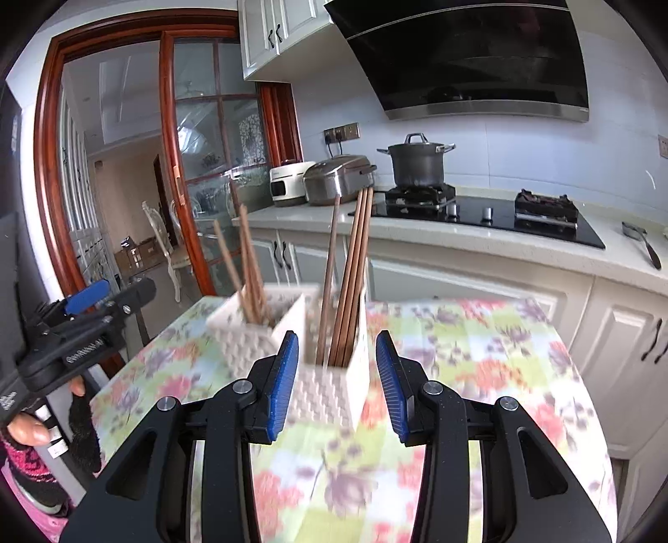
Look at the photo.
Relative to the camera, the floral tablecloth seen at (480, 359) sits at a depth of 12.6 in.
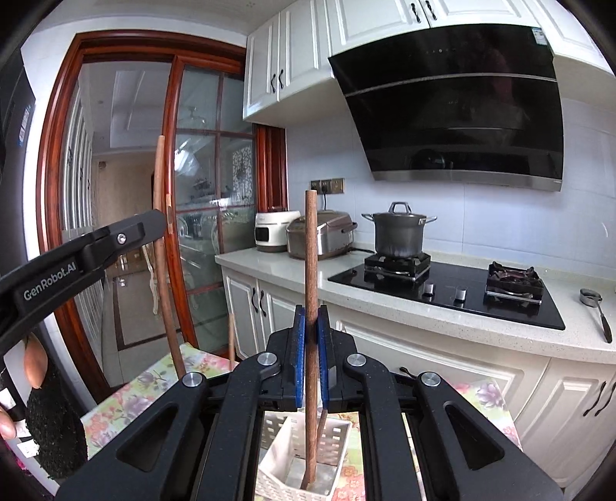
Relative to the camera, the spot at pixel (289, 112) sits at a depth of 48.7 in.
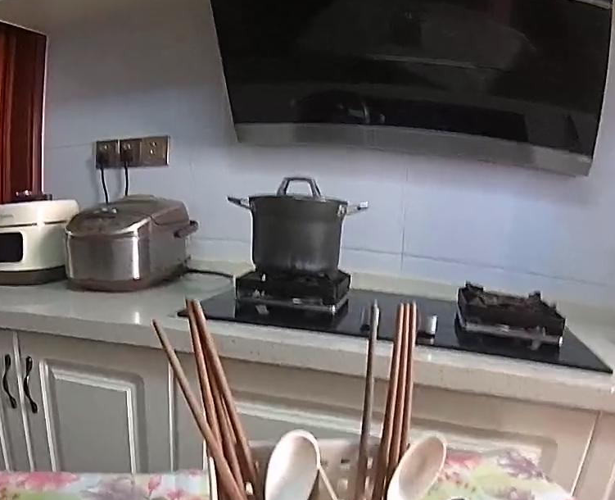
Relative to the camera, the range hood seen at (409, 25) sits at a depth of 41.0 in.
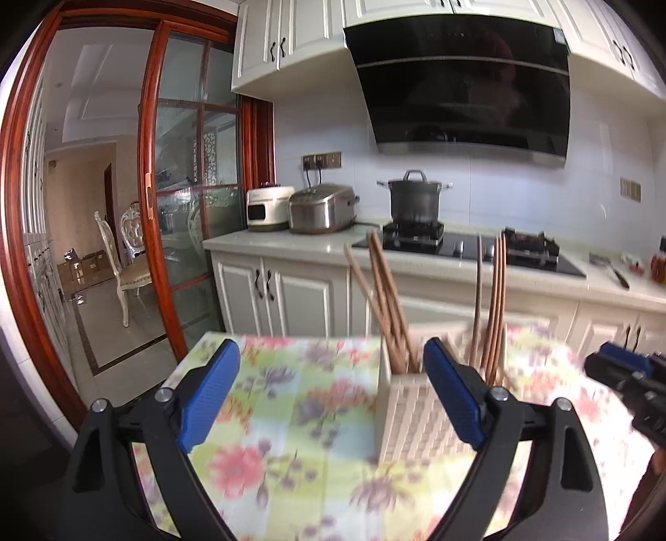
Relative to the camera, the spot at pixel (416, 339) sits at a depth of 10.0 in.
